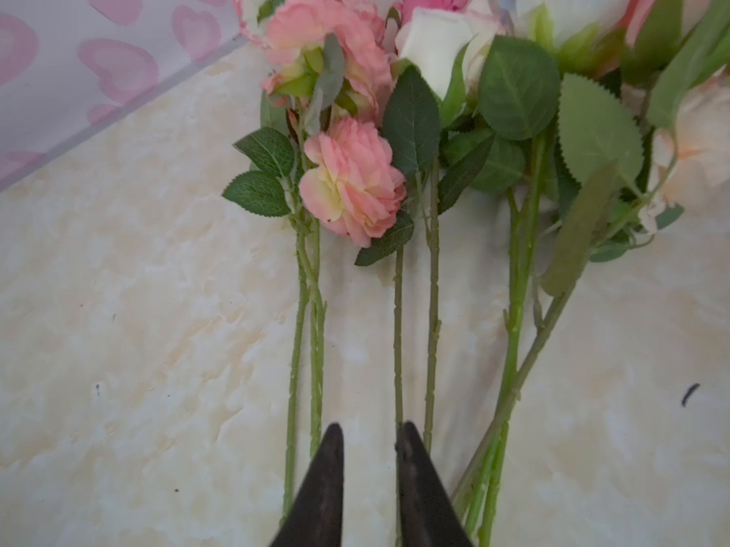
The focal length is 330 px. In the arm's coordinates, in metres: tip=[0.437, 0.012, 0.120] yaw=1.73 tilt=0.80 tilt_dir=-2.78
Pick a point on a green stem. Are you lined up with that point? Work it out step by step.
Green stem: at (435, 172)
Going straight down, the gripper lands at: (402, 403)
Error right in the image ≈ 0.028 m
Error up in the image ≈ 0.121 m
Image right, in the arm's axes = (cos(yaw), sin(yaw)) = (cos(1.73), sin(1.73)) = (-0.159, 0.987)
Image up, in the arm's axes = (-sin(yaw), cos(yaw)) = (-0.987, -0.159)
Move = error right × image right + error up × image up = 0.028 × (-0.159, 0.987) + 0.121 × (-0.987, -0.159) = (-0.124, 0.008) m
New position = tip + move = (0.437, 0.012) + (-0.124, 0.008) = (0.313, 0.020) m
Distance to move = √((-0.124)² + 0.008²) = 0.124 m
Lined up (within 0.02 m)? 0.124 ≥ 0.02, so no
